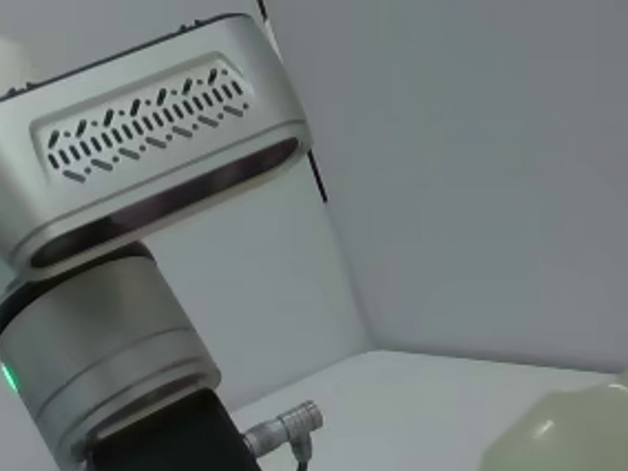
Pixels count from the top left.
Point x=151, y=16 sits 1018 mm from the camera.
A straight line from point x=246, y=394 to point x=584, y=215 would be 343 mm long.
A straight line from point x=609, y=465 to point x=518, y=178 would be 293 mm long.
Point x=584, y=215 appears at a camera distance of 834 mm.
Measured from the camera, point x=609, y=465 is 613 mm away.
